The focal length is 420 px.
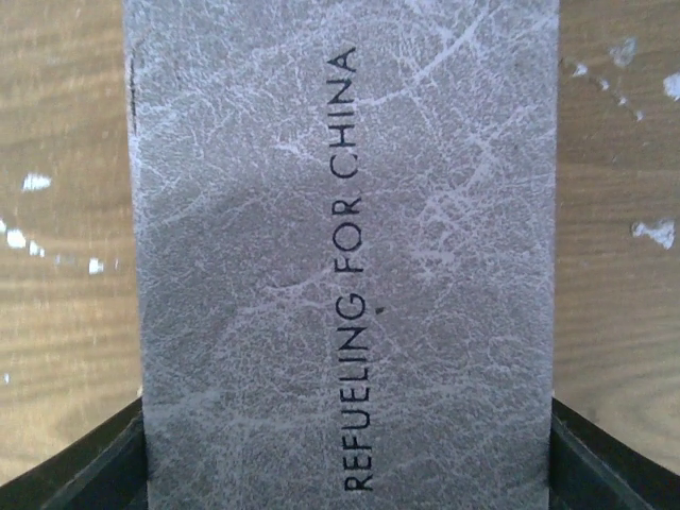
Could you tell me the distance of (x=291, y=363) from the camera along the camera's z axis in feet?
0.207

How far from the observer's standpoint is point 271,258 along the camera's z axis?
0.203ft

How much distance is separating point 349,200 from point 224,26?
31 mm

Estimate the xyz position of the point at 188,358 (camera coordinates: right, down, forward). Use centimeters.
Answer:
(-2.3, 1.6, 6.4)

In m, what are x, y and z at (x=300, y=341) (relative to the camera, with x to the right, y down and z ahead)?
(-0.006, 0.013, 0.063)

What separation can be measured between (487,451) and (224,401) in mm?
41

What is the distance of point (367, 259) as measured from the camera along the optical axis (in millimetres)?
62

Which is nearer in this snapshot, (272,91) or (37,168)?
(272,91)

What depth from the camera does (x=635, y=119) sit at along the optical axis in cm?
8.9

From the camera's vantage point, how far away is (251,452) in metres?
0.065

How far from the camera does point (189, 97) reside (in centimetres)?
6.0

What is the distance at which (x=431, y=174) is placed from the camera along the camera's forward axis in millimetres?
60

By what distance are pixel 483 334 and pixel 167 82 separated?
2.36 inches

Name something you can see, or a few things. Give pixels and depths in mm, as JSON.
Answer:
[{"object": "flat grey case", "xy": [340, 213], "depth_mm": 61}]

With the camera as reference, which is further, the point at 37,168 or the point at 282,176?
the point at 37,168

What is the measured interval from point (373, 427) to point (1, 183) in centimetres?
11.3

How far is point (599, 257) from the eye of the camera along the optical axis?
0.303 ft
